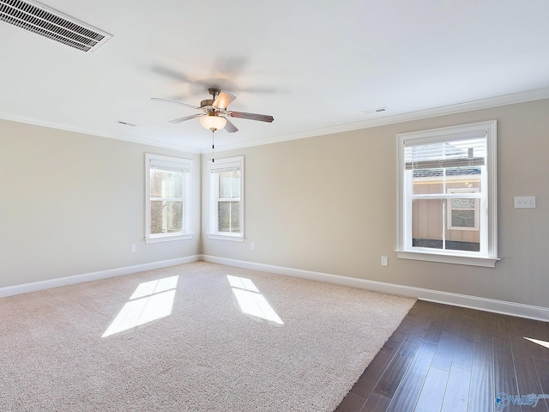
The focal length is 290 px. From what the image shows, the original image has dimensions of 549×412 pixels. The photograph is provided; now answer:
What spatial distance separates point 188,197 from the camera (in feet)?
20.2

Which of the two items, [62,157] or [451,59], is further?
[62,157]

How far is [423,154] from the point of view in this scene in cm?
384

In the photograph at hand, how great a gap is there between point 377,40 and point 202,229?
5.09 m

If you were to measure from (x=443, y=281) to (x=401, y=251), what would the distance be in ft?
1.91

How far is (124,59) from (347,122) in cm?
293

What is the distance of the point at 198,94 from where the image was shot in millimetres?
3191

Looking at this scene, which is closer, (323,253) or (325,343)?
(325,343)

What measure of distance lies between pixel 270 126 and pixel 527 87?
10.0 ft

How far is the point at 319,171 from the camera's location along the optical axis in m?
4.70

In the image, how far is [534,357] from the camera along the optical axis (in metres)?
2.35

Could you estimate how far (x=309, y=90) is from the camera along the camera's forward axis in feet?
10.1

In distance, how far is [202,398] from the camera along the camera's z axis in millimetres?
1842

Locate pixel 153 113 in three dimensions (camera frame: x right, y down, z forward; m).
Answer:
(-1.60, -1.22, 3.86)

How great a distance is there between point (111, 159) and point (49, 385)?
3784 millimetres

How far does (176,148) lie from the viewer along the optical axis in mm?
5840

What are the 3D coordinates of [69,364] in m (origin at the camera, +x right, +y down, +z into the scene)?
(-1.57, 1.21, 2.23)

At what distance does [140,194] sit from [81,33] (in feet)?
11.8

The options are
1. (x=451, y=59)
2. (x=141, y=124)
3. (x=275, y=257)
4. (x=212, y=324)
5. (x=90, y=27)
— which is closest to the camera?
(x=90, y=27)

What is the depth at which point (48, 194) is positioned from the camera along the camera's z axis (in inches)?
167

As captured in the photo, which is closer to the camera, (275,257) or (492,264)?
(492,264)

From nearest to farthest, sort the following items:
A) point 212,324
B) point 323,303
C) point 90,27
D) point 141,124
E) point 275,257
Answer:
point 90,27 < point 212,324 < point 323,303 < point 141,124 < point 275,257

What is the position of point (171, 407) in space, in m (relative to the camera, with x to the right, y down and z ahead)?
(-0.62, 1.22, 1.76)
